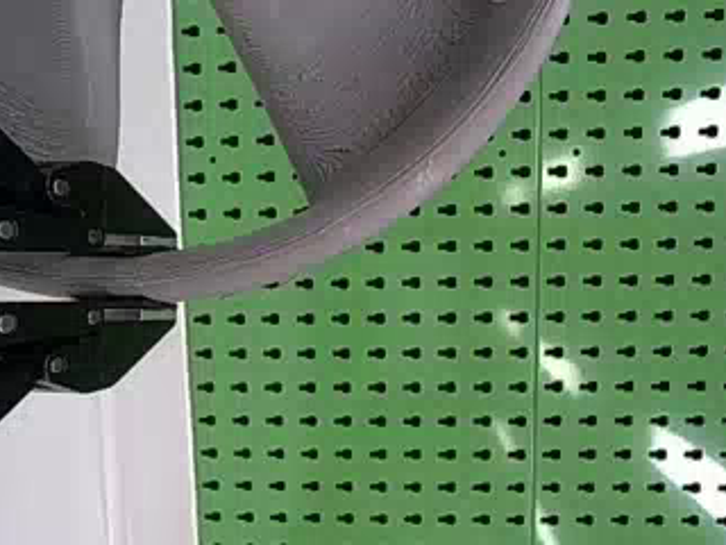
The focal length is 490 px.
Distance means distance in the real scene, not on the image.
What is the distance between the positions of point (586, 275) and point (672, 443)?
0.888 ft

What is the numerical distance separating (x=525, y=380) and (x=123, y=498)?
52.5 centimetres

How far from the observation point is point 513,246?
675mm

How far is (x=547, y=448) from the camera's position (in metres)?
0.689

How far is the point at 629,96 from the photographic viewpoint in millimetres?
649

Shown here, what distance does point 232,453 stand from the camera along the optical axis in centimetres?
72.0

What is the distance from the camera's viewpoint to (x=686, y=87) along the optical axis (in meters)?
0.640

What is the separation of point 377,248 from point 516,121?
25.5 centimetres

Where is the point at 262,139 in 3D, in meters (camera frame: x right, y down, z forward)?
(-0.139, -0.184, 0.683)

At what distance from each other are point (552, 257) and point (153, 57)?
0.591 meters

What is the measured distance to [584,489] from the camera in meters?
0.693

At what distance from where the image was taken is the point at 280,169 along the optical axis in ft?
2.240

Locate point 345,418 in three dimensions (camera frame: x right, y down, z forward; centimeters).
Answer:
(-2.4, 21.2, 70.6)

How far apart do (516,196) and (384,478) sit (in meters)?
0.442

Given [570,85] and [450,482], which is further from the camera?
[450,482]

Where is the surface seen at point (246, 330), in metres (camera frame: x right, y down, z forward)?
(-0.167, 0.083, 0.704)

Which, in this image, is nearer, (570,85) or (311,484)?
(570,85)

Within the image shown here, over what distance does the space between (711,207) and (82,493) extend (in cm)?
83.4

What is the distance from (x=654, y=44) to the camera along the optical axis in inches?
25.12

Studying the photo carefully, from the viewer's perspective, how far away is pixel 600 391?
0.678 meters

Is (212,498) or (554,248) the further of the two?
(212,498)
